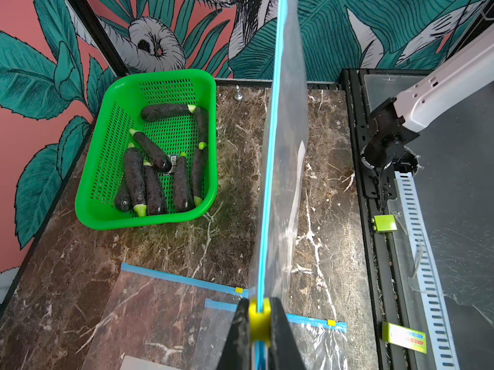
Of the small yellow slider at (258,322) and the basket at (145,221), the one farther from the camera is the basket.
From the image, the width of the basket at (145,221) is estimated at 27.0 cm.
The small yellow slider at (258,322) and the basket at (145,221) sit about 36.8 cm from each other.
